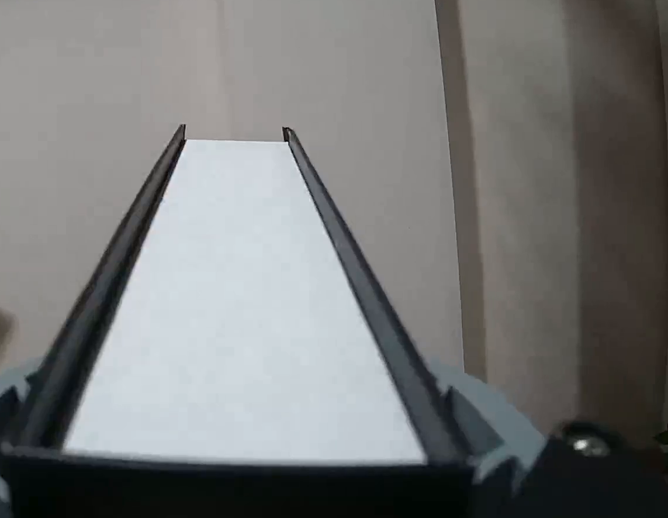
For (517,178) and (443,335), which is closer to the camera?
(443,335)

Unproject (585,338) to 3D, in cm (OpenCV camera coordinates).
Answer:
(76.5, 24.8, 181.2)

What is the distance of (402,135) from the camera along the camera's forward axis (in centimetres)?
133.9

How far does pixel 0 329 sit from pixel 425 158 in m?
1.19

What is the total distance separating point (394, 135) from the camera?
133.4 cm

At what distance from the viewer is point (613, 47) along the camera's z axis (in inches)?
63.88

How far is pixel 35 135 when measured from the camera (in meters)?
1.31

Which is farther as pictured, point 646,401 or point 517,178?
point 646,401

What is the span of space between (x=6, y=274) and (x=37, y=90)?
19.40 inches

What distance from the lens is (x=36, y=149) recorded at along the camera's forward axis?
1325 mm

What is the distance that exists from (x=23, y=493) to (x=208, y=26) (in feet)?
4.75

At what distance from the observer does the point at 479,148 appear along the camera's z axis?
1596mm

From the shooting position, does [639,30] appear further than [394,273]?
Yes

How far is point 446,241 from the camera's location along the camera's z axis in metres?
1.43

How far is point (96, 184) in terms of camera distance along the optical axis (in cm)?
138.1

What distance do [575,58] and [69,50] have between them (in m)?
1.39

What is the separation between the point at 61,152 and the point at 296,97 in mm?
625

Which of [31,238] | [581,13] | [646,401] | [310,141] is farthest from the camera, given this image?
[646,401]

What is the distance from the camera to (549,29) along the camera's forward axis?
61.65 inches

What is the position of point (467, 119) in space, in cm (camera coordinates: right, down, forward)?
(37.3, -37.3, 156.9)

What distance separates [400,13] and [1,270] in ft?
3.93

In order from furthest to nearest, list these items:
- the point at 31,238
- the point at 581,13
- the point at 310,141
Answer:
the point at 581,13
the point at 31,238
the point at 310,141

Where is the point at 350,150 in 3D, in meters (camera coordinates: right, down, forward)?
(0.045, -0.246, 1.319)
